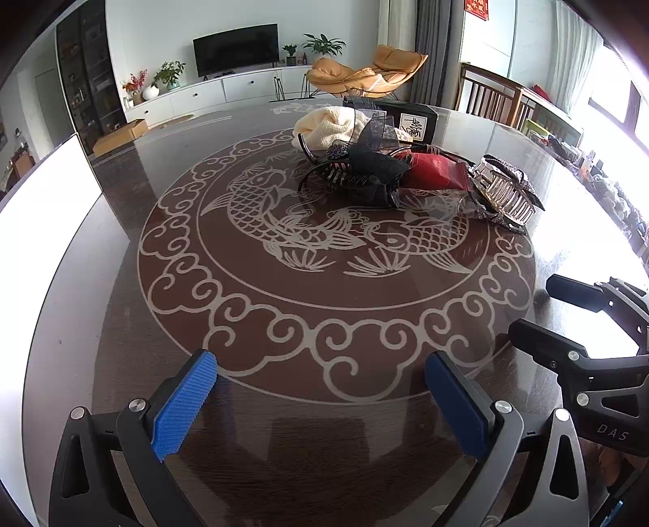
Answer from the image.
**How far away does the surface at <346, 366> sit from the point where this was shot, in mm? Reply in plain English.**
In camera coordinates, the surface at <346, 366> has a depth of 114 mm.

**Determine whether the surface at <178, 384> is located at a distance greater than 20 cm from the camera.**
no

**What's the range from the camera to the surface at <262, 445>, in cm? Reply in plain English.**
Relative to the camera, the surface at <262, 445> sits at a depth of 9.1 cm.

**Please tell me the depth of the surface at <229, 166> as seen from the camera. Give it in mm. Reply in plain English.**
The surface at <229, 166> has a depth from the camera of 229 mm.

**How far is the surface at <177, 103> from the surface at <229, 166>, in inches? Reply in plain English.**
The estimated distance from the surface at <229, 166> to the surface at <177, 103> is 107.7 in.

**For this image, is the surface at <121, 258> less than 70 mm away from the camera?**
no

